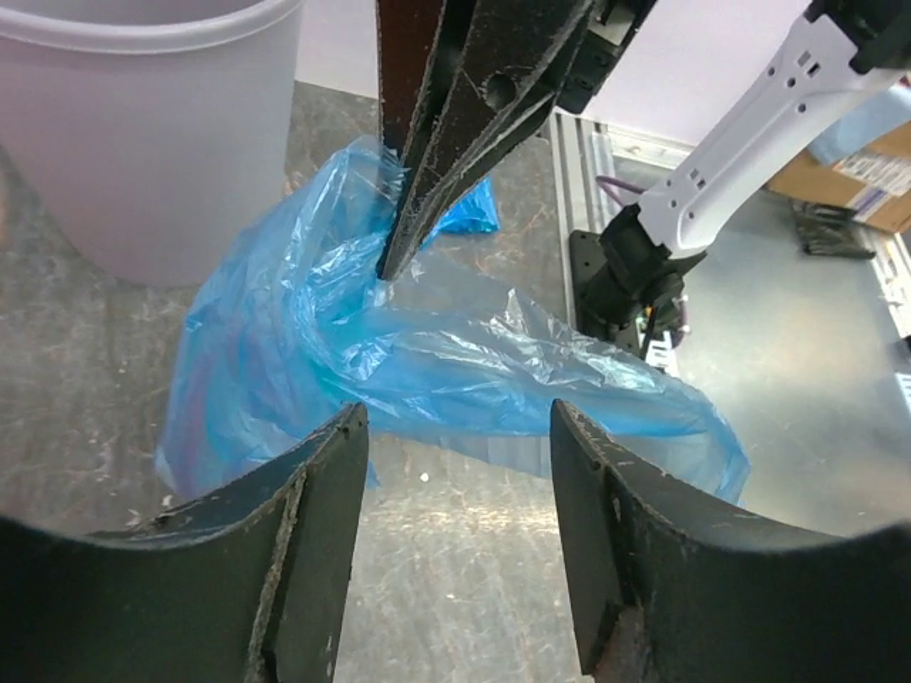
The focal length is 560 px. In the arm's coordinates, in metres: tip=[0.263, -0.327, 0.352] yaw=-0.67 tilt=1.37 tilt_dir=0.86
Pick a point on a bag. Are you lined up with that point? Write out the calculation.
Bag: at (429, 350)
Spot straight below the gripper: (360, 567)
Error right in the image ≈ -0.005 m (measured in the arm's xy plane; from this camera angle, the point appears right of the landing spot)
Error up in the image ≈ 0.026 m
Image right, in the arm's axes = (cos(yaw), sin(yaw)) = (cos(-0.67), sin(-0.67)) = (0.784, -0.621)
Image up, in the arm's axes = (-sin(yaw), cos(yaw)) = (0.621, 0.784)
Move = error right · image right + error up · image up = -0.005 · (0.784, -0.621) + 0.026 · (0.621, 0.784) = (0.012, 0.023) m
Goal = tip + move = (0.263, -0.327) + (0.012, 0.023) = (0.275, -0.304) m
Length of the move = √(0.012² + 0.023²) = 0.026 m
Lined up (within 0.02 m)? 0.026 ≥ 0.02, so no
